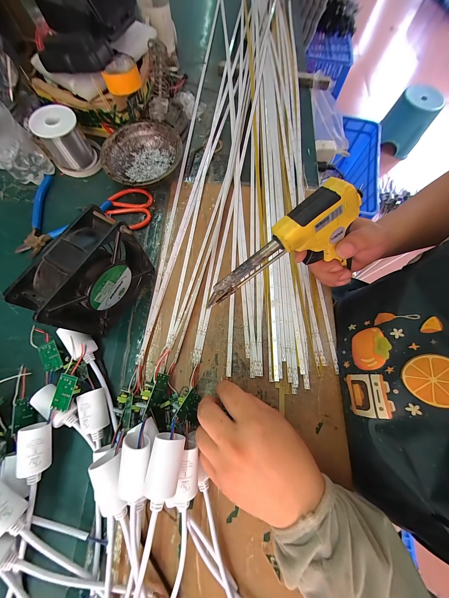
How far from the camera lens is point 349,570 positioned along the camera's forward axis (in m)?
0.152

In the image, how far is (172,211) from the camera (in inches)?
13.87

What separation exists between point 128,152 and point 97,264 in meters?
0.268

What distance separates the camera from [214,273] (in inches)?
12.64

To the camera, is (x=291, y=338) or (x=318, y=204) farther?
(x=291, y=338)

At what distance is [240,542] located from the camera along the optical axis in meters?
0.228

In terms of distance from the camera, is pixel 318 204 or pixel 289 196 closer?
pixel 318 204

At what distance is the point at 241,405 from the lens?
0.650 feet

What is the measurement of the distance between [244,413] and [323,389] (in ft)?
0.460

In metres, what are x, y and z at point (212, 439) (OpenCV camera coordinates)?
(-0.011, 0.125, 0.191)

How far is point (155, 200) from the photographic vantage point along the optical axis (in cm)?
36.2

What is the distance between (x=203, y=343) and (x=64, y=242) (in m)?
0.187

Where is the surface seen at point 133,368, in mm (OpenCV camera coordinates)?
(-119, 92, 280)

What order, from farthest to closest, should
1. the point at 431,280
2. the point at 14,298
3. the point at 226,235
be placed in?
the point at 226,235 → the point at 431,280 → the point at 14,298

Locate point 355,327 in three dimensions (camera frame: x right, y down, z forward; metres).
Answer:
(0.169, 0.036, 0.276)

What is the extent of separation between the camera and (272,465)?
0.569 feet

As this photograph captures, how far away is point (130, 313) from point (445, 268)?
367 mm

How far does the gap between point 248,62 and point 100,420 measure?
2.417 ft

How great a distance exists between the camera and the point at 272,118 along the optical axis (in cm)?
40.7

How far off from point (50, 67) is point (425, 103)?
2.027 meters

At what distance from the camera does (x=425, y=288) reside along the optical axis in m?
0.223

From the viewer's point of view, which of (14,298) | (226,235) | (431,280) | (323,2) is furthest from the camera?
(323,2)

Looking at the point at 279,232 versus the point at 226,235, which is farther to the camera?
the point at 226,235
